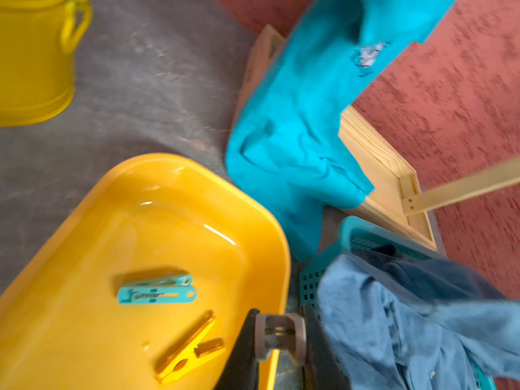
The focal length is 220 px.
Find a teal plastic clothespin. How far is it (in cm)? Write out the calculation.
Pixel: (156, 292)
Opposite edges: (154, 279), (158, 304)
Size in pixels = √((158 - 154)² + (304 - 279)²) = 25 px
Physical size ≈ 2.0 cm
Depth = focal length × physical size / size in pixels = 220 × 2.0 / 25 = 17.6 cm
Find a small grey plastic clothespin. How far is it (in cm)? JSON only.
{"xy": [280, 334], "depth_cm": 7.5}
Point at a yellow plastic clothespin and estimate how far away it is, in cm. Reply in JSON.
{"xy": [189, 352], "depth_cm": 18.0}
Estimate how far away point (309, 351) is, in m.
0.069
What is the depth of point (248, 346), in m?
0.071
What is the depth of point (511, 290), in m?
0.645
